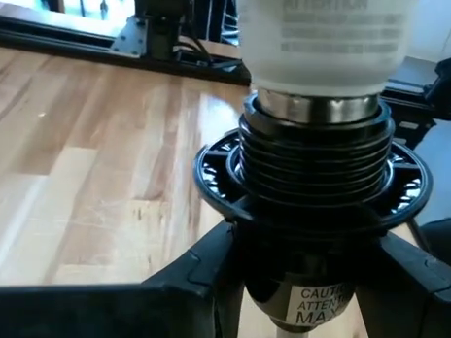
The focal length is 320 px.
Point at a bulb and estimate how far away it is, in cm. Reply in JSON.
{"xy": [323, 44], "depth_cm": 6.4}
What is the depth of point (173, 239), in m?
0.338
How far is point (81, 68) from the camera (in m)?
0.532
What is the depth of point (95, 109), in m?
0.468
